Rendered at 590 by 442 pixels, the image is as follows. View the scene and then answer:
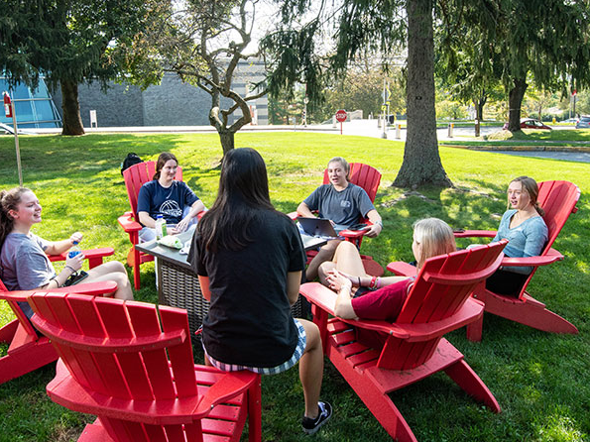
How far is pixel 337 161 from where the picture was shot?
15.0ft

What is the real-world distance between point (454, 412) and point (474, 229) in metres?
4.20

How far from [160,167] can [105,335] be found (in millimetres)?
3216

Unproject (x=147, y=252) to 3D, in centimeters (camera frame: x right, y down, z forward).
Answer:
(-113, 24, 360)

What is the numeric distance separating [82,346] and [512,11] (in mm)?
7690

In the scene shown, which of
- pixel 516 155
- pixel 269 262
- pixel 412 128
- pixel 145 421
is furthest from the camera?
pixel 516 155

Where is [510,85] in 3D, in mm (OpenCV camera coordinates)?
(4266, -2691, 9356)

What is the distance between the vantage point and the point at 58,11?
535 inches

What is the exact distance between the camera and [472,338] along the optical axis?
354 cm

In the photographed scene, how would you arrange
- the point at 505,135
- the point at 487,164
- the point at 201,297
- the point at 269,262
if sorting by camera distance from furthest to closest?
the point at 505,135, the point at 487,164, the point at 201,297, the point at 269,262

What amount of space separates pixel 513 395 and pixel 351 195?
2.31 meters

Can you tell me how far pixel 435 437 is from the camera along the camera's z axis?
2.55m

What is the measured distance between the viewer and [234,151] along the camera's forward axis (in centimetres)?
210

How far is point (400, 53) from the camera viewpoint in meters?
9.37

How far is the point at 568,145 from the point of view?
20270 millimetres

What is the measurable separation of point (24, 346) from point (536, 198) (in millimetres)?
3864

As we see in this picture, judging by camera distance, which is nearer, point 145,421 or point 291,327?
point 145,421

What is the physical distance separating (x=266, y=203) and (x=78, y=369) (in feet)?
3.27

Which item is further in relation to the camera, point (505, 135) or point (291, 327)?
point (505, 135)

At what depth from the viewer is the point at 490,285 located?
147 inches

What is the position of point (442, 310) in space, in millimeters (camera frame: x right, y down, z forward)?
(761, 461, 2474)

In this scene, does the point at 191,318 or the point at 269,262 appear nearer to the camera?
the point at 269,262

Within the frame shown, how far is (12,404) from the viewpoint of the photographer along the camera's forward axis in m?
2.72
